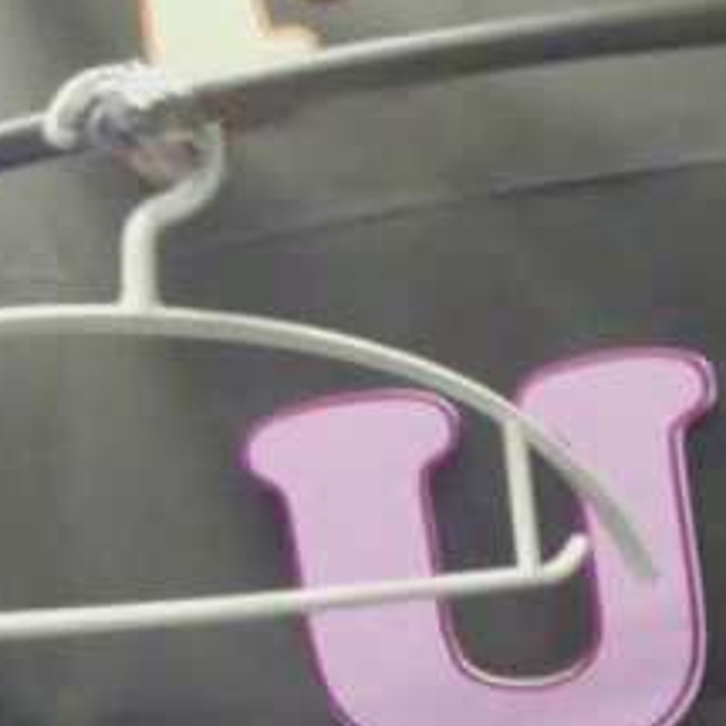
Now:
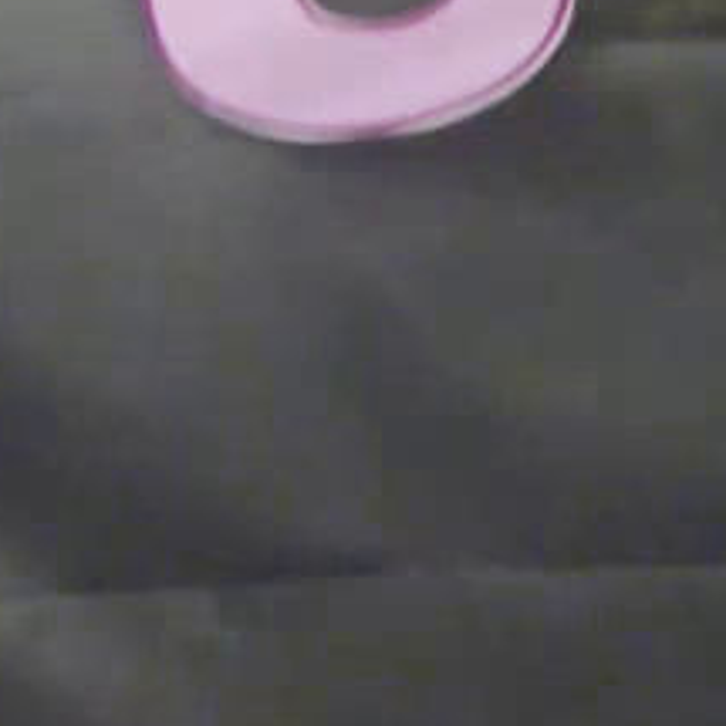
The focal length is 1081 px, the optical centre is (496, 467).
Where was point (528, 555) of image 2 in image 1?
out of view
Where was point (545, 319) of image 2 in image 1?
out of view
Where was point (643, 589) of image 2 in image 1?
out of view
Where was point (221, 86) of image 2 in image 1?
out of view
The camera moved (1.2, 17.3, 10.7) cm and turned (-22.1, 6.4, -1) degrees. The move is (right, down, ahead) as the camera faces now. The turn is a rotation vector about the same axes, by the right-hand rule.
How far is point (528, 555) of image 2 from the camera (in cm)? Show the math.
Same point in image 1: out of view, so can't triangulate
Estimated depth ≈ 68.0 cm
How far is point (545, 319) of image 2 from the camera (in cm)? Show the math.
Same point in image 1: out of view, so can't triangulate
Estimated depth ≈ 62.8 cm
